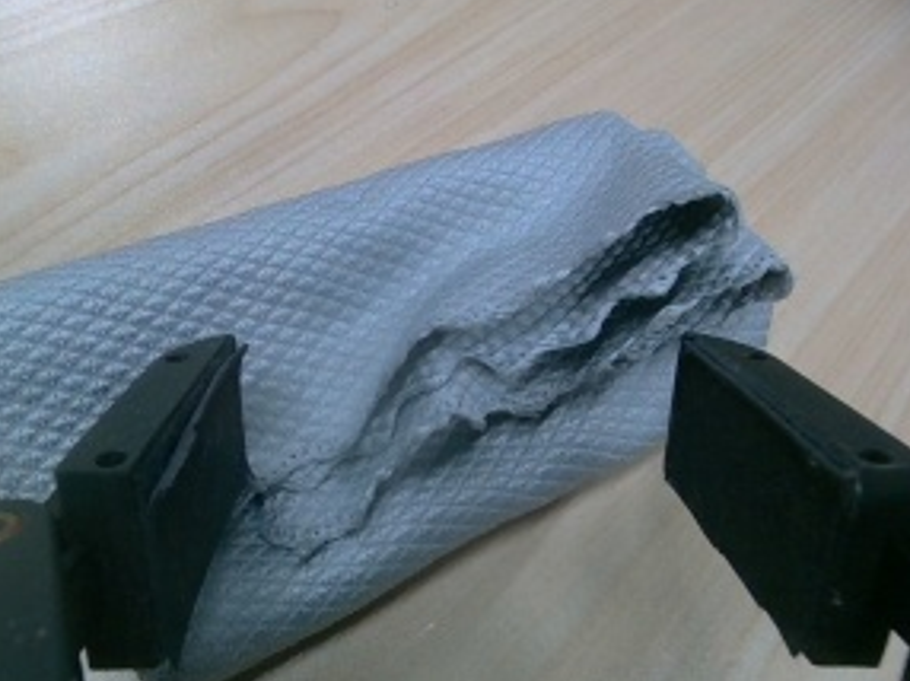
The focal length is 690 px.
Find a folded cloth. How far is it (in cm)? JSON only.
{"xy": [386, 351], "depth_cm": 11.5}
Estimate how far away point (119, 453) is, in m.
0.066
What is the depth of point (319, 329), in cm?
11.5
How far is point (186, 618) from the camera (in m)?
0.071
